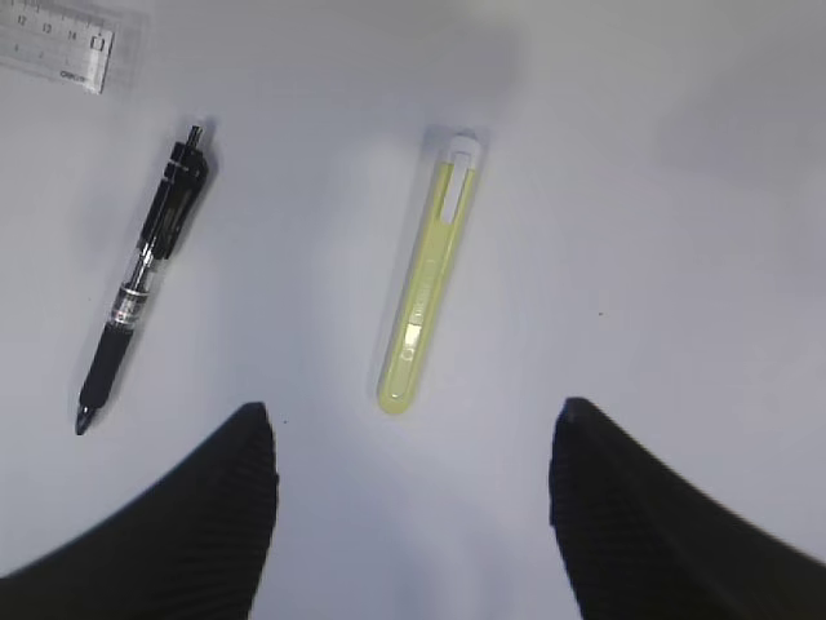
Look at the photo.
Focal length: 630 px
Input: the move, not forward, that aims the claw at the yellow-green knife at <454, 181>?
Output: 2.2 cm to the right; 0.3 cm up
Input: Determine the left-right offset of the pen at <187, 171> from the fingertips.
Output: 8.9 cm to the left
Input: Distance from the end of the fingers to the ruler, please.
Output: approximately 23.1 cm
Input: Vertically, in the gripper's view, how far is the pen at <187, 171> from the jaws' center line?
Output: 0.7 cm up
